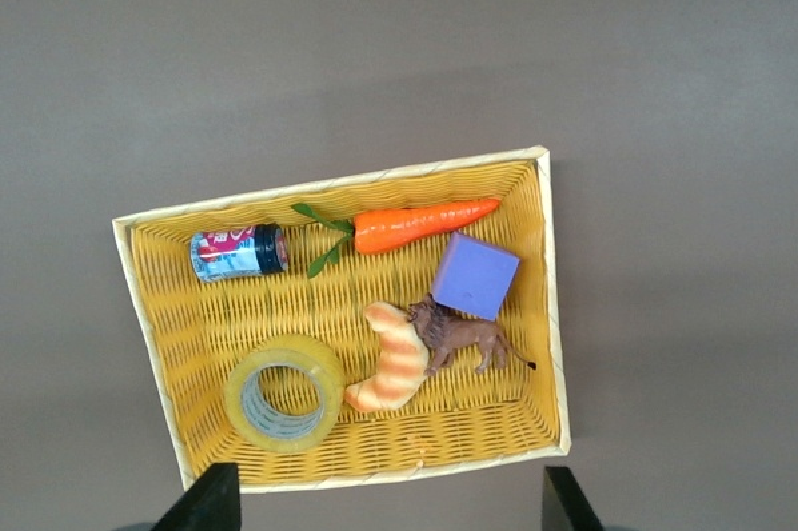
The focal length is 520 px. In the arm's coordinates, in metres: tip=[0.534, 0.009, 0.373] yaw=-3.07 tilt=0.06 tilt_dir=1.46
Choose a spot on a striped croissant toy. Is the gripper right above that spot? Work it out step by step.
Striped croissant toy: pixel (405, 355)
Where the gripper would land: (419, 284)
Offset right in the picture ≈ -0.015 m
Offset up in the picture ≈ -0.065 m
Picture right, in the arm's axes = (cos(yaw), sin(yaw)) = (cos(-3.07), sin(-3.07)) = (-0.997, -0.072)
Picture up, in the arm's axes = (-sin(yaw), cos(yaw)) = (0.072, -0.997)
Move = offset right × picture right + offset up × picture up = -0.015 × (-0.997, -0.072) + (-0.065) × (0.072, -0.997) = (0.010, 0.066) m
New position = tip + move = (0.534, 0.009) + (0.010, 0.066) = (0.544, 0.075) m
Distance to move = √(0.010² + 0.066²) = 0.067 m
Lined up (within 0.02 m)? 0.067 ≥ 0.02, so no
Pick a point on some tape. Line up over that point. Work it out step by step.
Tape: pixel (274, 431)
Where the gripper would land: (419, 284)
Offset right in the picture ≈ -0.149 m
Offset up in the picture ≈ -0.143 m
Picture right, in the arm's axes = (cos(yaw), sin(yaw)) = (cos(-3.07), sin(-3.07)) = (-0.997, -0.072)
Picture up, in the arm's axes = (-sin(yaw), cos(yaw)) = (0.072, -0.997)
Move = offset right × picture right + offset up × picture up = -0.149 × (-0.997, -0.072) + (-0.143) × (0.072, -0.997) = (0.138, 0.153) m
New position = tip + move = (0.534, 0.009) + (0.138, 0.153) = (0.672, 0.162) m
Distance to move = √(0.138² + 0.153²) = 0.206 m
Lined up before the move (within 0.02 m)? 0.206 ≥ 0.02, so no
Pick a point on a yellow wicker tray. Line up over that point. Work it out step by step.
Yellow wicker tray: pixel (467, 420)
Where the gripper would land: (419, 284)
Offset right in the picture ≈ 0.048 m
Offset up in the picture ≈ -0.143 m
Picture right, in the arm's axes = (cos(yaw), sin(yaw)) = (cos(-3.07), sin(-3.07)) = (-0.997, -0.072)
Picture up, in the arm's axes = (-sin(yaw), cos(yaw)) = (0.072, -0.997)
Move = offset right × picture right + offset up × picture up = 0.048 × (-0.997, -0.072) + (-0.143) × (0.072, -0.997) = (-0.058, 0.139) m
New position = tip + move = (0.534, 0.009) + (-0.058, 0.139) = (0.476, 0.148) m
Distance to move = √((-0.058)² + 0.139²) = 0.151 m
Lined up before the move (within 0.02 m)? 0.151 ≥ 0.02, so no
